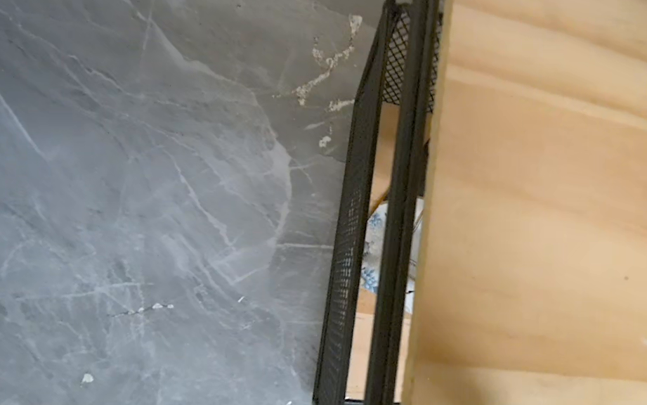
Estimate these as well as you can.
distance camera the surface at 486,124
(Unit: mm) 111
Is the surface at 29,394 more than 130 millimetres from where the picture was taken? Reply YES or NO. YES.
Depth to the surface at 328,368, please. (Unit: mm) 222
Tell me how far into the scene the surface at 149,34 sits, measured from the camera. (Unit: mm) 279
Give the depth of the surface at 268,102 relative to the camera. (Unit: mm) 278
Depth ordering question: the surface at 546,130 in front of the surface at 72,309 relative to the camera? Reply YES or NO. YES.
